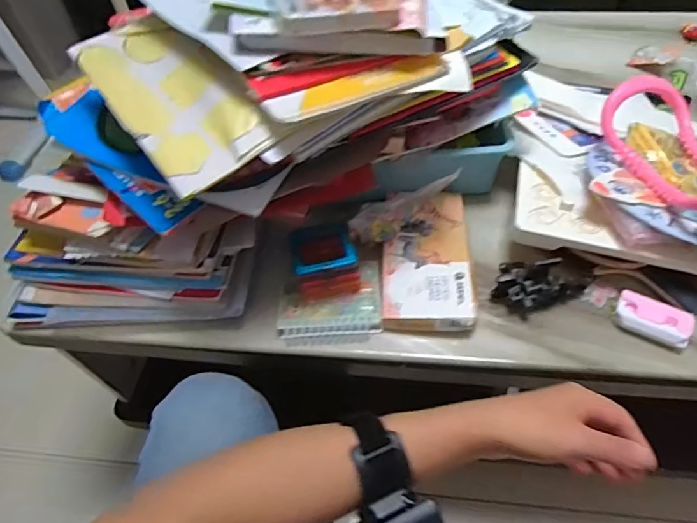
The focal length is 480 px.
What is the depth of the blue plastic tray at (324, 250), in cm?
49.9
